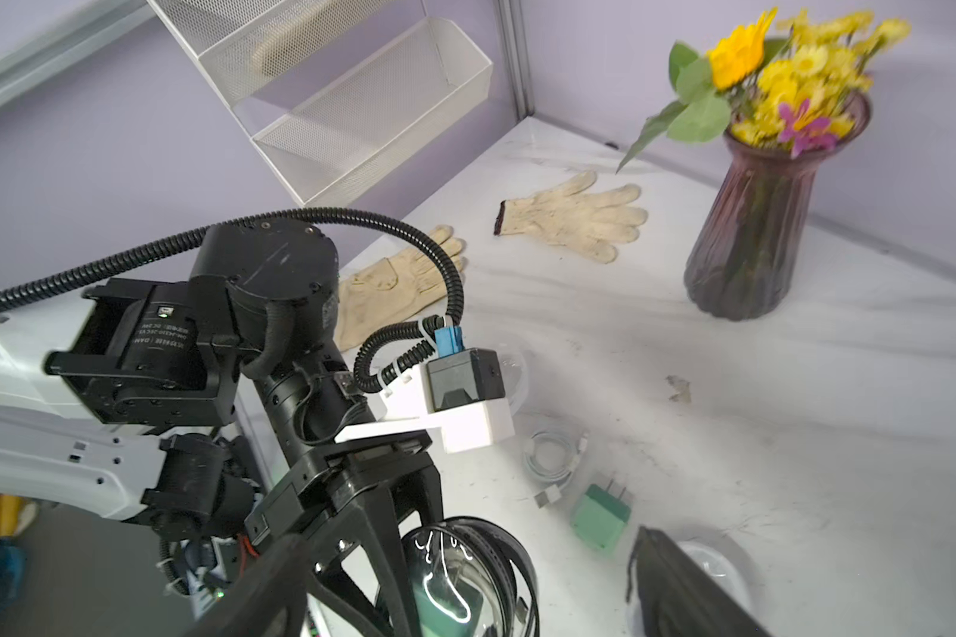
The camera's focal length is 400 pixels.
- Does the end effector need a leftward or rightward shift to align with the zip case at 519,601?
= right
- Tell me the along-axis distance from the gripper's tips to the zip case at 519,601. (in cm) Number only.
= 6.1
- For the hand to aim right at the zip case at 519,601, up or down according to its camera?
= down
